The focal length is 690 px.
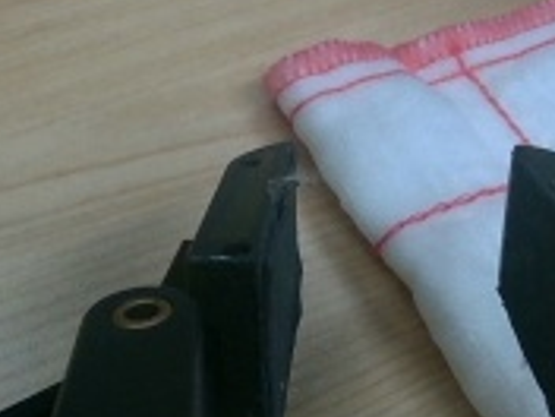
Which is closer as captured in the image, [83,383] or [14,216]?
[83,383]

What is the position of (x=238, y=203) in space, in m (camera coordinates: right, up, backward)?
(-0.005, 0.001, -0.085)

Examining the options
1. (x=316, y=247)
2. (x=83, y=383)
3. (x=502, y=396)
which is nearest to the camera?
(x=83, y=383)

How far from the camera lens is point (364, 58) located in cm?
15.3

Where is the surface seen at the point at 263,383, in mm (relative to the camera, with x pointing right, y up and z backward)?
(-1, -20, -79)

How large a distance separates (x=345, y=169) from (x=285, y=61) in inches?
1.18

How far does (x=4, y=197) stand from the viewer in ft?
0.452

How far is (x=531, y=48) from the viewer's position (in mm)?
168

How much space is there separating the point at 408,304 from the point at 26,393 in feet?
0.236

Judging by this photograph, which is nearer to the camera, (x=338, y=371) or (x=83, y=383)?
(x=83, y=383)

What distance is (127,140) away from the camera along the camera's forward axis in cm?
14.8

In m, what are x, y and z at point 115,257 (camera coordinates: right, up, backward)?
(-0.031, -0.009, -0.135)

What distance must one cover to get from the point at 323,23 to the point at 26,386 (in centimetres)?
10.8

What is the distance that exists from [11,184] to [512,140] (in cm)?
10.8

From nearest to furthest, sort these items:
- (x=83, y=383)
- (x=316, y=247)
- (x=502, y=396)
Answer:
1. (x=83, y=383)
2. (x=502, y=396)
3. (x=316, y=247)

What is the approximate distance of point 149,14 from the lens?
0.166 metres

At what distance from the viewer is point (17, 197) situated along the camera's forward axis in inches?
5.44

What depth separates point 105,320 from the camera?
0.072 m

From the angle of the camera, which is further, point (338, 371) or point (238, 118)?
point (238, 118)

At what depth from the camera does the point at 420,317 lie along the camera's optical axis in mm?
138

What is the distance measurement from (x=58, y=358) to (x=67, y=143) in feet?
0.148

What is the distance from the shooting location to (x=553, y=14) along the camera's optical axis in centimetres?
17.5

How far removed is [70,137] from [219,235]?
0.259 ft
